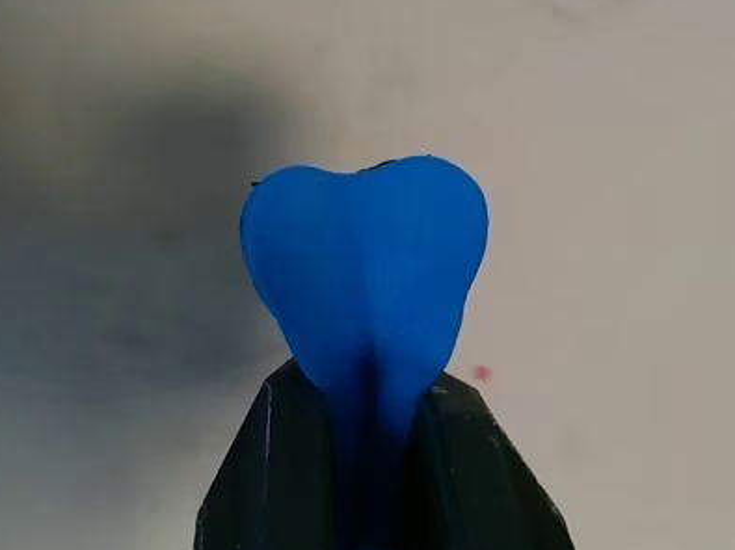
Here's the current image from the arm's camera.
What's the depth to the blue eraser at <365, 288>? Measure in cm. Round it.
It's about 10 cm away.
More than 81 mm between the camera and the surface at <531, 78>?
yes
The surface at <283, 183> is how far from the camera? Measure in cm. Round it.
Close to 10 cm.
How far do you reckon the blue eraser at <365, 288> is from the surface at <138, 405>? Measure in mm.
It comes to 100 mm.
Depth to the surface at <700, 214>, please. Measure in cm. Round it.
I'd estimate 19 cm.
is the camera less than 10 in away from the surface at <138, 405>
yes
